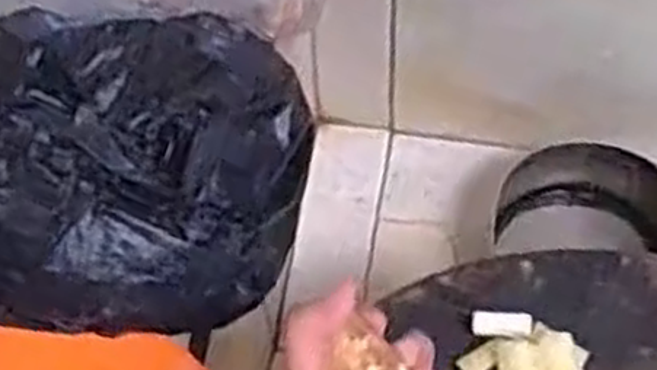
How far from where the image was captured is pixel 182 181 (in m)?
0.600

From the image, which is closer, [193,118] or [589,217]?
[193,118]

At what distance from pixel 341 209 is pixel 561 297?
16.42 inches

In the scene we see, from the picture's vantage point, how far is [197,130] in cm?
62.6

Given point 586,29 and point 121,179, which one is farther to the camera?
point 586,29

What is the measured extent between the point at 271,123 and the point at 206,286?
0.125 metres

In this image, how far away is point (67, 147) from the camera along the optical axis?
59.0 centimetres

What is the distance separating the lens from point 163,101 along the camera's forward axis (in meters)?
0.646

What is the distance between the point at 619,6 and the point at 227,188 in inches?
15.47

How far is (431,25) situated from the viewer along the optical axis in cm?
90.9

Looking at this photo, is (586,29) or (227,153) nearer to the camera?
(227,153)

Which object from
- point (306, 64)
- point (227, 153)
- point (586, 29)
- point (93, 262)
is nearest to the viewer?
point (93, 262)

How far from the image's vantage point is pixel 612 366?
0.585 metres

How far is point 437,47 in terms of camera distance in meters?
0.929

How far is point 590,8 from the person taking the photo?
878mm

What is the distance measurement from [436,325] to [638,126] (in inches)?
17.31

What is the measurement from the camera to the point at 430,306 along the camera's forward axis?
0.608m

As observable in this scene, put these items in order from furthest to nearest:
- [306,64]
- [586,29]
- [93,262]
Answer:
[306,64] > [586,29] > [93,262]

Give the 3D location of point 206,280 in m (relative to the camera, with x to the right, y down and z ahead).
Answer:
(-0.068, 0.053, 0.606)

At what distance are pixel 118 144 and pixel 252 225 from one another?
0.094m

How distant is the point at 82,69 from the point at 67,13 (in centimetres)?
4.8

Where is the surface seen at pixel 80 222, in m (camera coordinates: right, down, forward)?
(-0.133, 0.020, 0.587)

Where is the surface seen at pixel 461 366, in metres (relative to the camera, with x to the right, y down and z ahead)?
(0.070, 0.096, 0.582)
